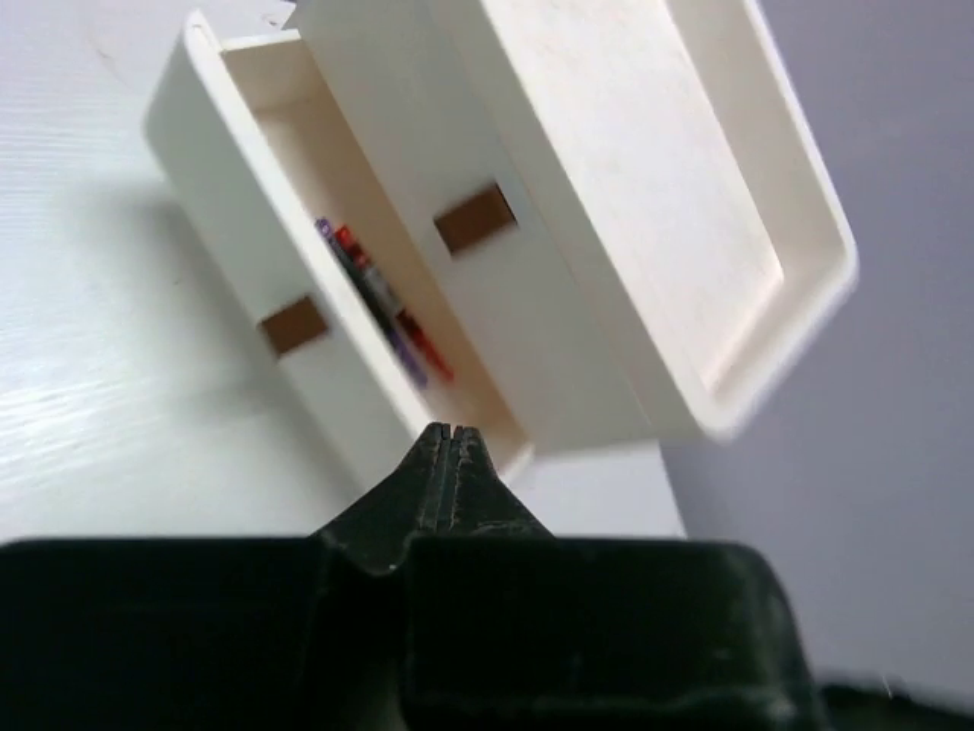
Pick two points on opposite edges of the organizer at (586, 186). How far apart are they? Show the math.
True size ≈ 34.9 cm
Edge pixels: (210, 251), (841, 211)
Size in pixels = √((841 − 210)² + (251 − 211)²) = 632 px
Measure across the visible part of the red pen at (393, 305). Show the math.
True size ≈ 10.8 cm
Edge pixels: (337, 229), (449, 381)
Size in pixels = √((449 − 337)² + (381 − 229)²) = 189 px
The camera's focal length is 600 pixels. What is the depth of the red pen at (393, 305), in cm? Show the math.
Distance = focal length × true size / size in pixels = 600 × 10.8 / 189 = 34.3 cm
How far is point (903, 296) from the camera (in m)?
0.52
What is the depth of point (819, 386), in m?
0.59
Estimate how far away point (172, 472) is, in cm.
34.2
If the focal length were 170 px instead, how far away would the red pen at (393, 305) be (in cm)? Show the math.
Distance = focal length × true size / size in pixels = 170 × 10.8 / 189 = 9.7 cm
